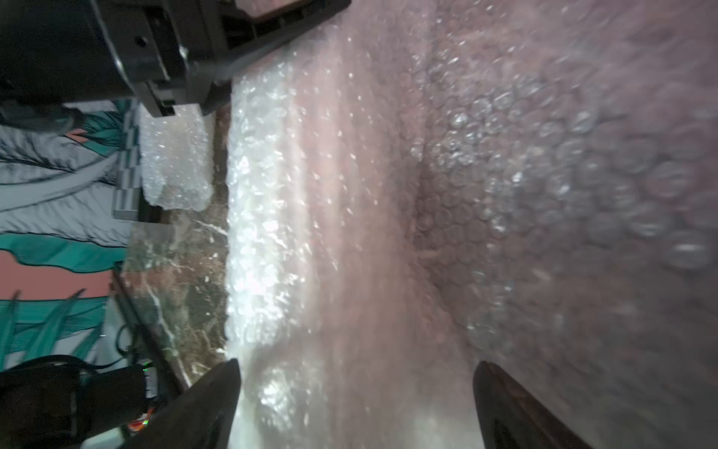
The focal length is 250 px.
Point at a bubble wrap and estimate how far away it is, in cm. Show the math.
Position in the image: (175, 139)
Endpoints: (141, 157), (212, 157)
Span in the image = 212 - 141 = 71 px
Real span ≈ 7.2 cm
Distance from the camera = focal length * real span / span in the image = 250 * 7.2 / 71 = 25.4 cm
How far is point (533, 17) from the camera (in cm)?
12.0
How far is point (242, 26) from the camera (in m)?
0.101
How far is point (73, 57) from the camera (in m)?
0.095
